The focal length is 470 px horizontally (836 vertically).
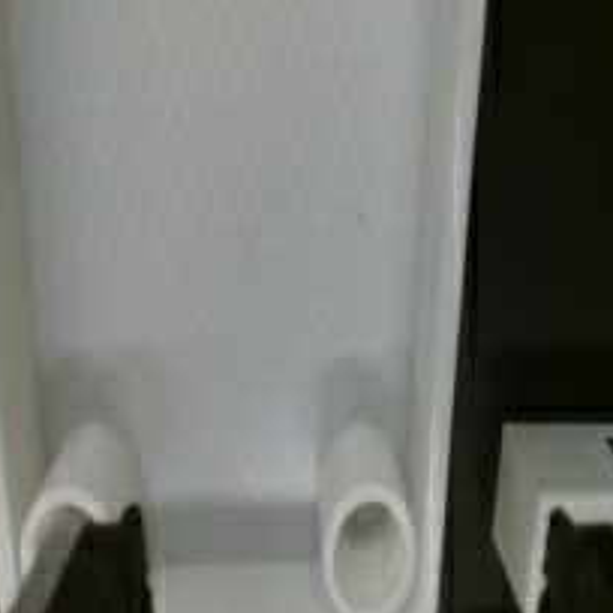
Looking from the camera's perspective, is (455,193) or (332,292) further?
(332,292)

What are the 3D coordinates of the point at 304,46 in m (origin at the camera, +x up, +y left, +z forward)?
(0.050, 0.000, 0.161)

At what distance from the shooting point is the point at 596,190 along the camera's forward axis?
17.8 cm

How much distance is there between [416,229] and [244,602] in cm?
10.3

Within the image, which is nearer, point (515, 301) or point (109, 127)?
point (109, 127)

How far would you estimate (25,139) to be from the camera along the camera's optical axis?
0.162m

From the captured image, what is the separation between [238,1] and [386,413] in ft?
0.334

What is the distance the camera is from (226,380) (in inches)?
7.18

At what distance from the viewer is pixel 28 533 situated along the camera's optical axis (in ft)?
0.524

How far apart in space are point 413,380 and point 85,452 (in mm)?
122

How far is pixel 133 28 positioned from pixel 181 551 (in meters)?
0.114

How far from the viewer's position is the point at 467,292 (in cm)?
18.2

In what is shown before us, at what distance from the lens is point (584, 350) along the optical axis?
0.190 m

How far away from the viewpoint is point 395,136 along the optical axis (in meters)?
0.168

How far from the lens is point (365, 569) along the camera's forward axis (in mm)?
184

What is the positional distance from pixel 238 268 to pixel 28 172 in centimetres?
7.3

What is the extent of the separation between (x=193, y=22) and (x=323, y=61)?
43mm

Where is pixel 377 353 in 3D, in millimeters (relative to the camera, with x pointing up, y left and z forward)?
(-10, -27, 183)

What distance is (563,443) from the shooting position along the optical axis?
18.7cm

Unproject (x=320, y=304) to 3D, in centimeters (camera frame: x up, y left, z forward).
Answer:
(0.0, -0.5, 17.9)

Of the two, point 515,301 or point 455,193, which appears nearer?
point 455,193
